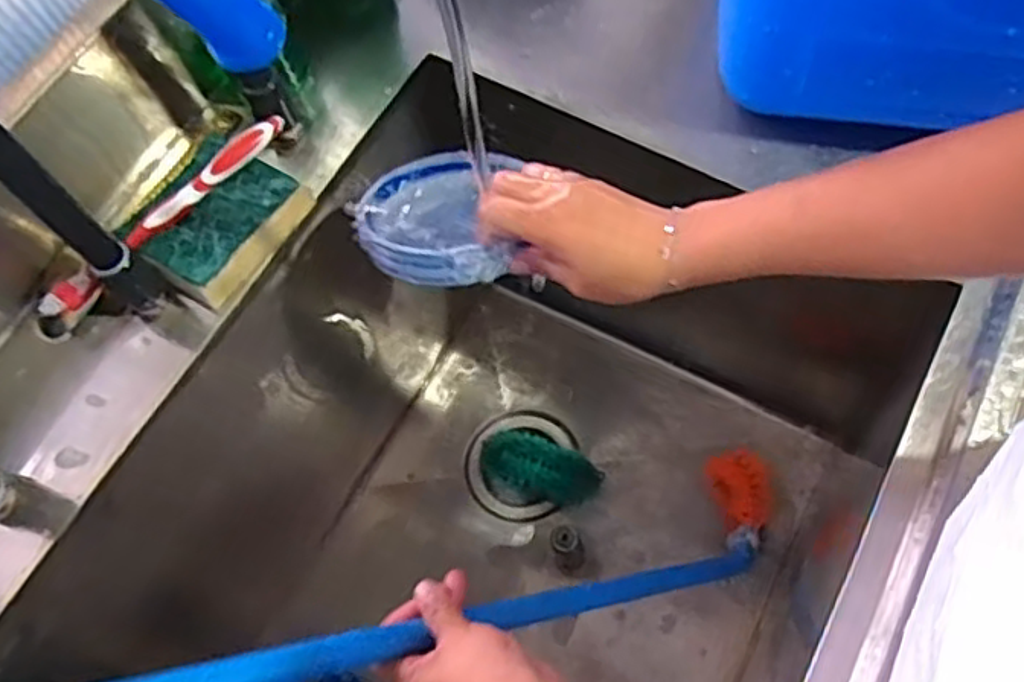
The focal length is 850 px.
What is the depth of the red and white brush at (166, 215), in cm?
54.5
